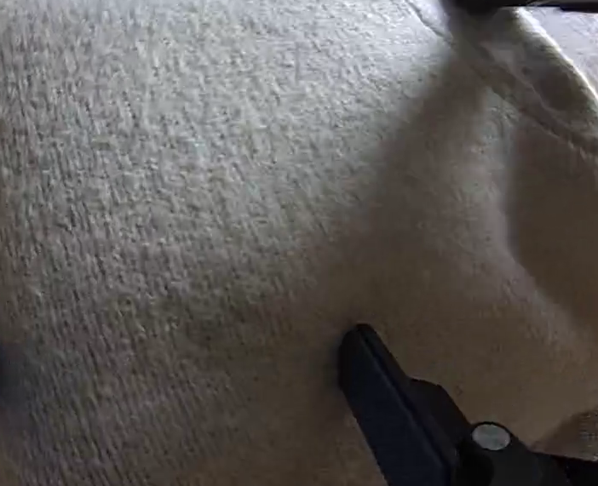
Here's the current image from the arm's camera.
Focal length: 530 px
Say the depth of pixel [504, 221]. Use centimeters. Reply in plain English.
Somewhere near 16 cm.
Need depth of pixel [54, 69] from the camera. Use centimeters. Reply in plain English.
Depth: 12 cm.
For this image, determine the depth of pixel [17, 361]. Use centimeters. Reply in plain English.
About 10 cm.
What's the extra depth of pixel [469, 58] beyond pixel [313, 424] (centimeters)? Reply in plain English.
Around 7 cm, I think.
Give the depth of pixel [359, 299] relative to the camera. Use centimeters. Reply in plain English.
13 cm.
Based on this photo, what's the distance between pixel [504, 221] and pixel [54, 69] (centimeters)? Reply in plain English.
Roughly 14 cm.
